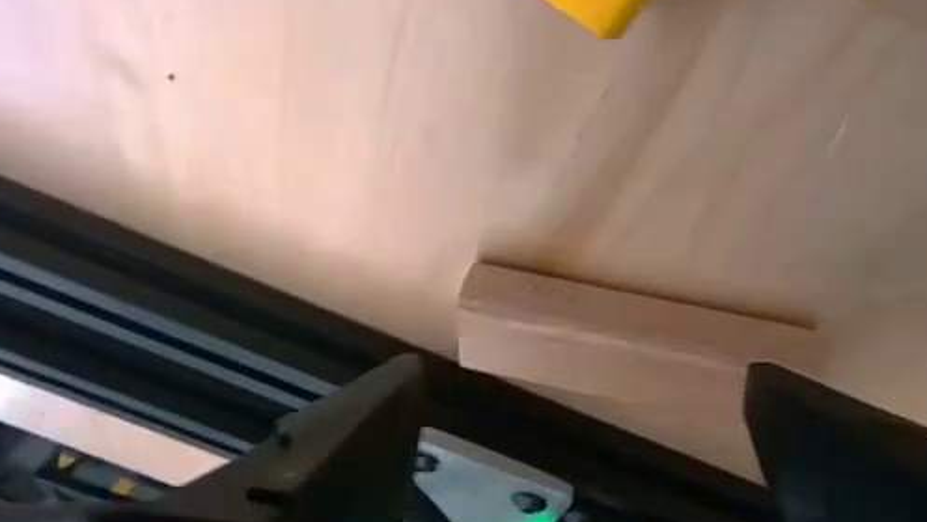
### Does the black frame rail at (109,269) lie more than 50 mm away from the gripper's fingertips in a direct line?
yes

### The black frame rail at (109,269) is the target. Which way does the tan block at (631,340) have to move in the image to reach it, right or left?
left

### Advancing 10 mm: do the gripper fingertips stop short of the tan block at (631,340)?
yes

